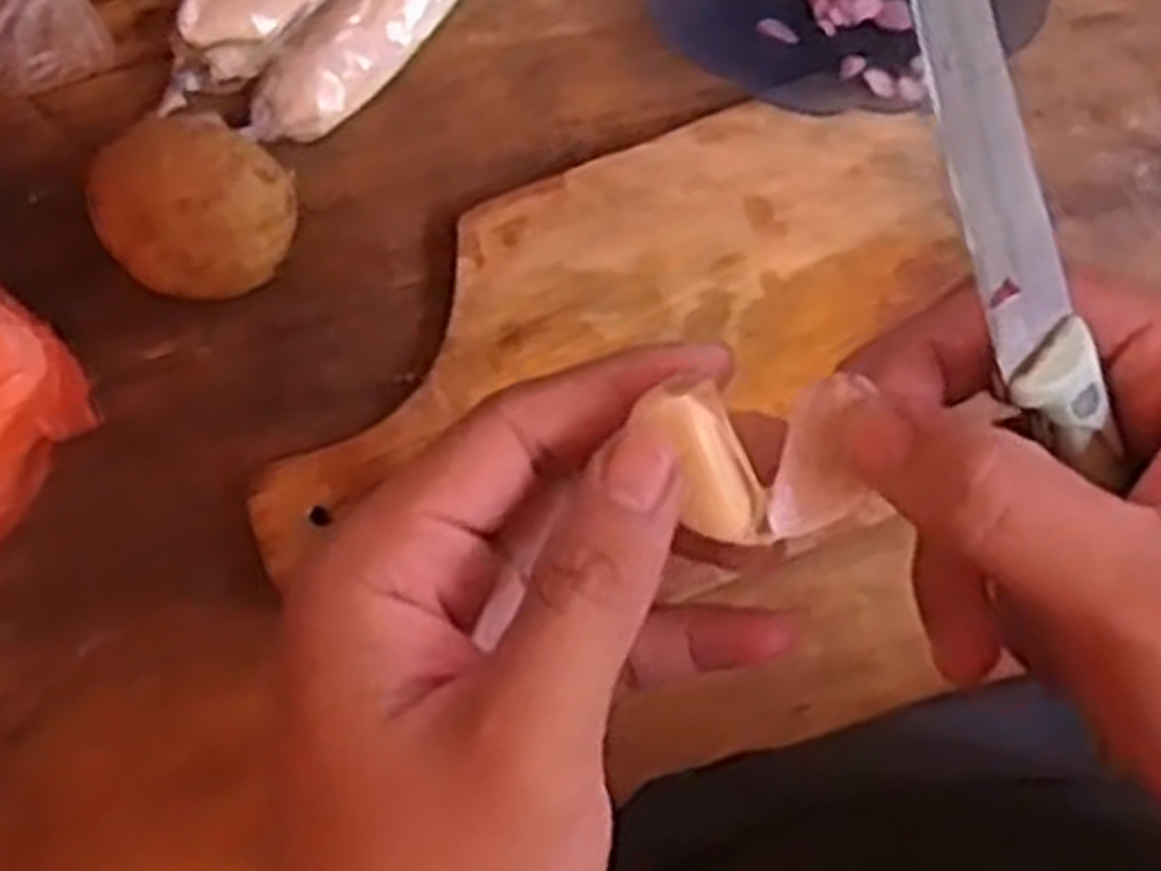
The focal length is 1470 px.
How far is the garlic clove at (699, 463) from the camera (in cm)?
28.2
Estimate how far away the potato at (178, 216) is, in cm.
54.8
